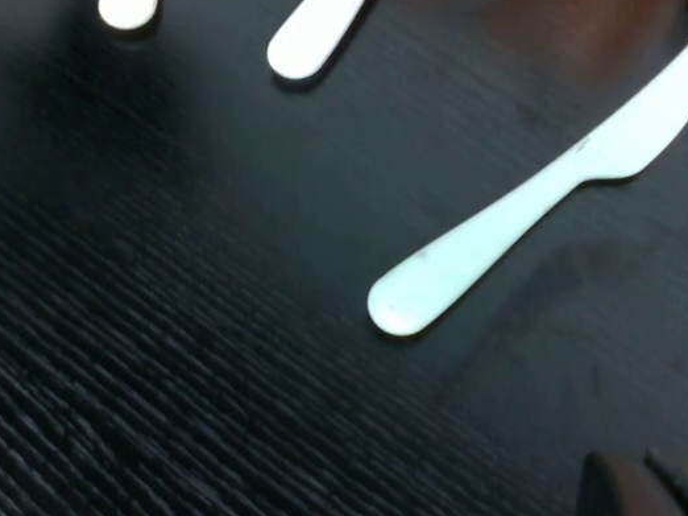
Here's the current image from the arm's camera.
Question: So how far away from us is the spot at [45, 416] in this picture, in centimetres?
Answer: 25.6 centimetres

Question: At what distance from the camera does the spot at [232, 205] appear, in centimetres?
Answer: 29.0 centimetres

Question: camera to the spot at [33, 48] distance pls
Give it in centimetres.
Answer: 31.9 centimetres

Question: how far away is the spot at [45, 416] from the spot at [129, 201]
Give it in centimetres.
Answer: 8.2 centimetres

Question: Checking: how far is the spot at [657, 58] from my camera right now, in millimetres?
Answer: 320 millimetres

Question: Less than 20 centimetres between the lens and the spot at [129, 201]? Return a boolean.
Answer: false

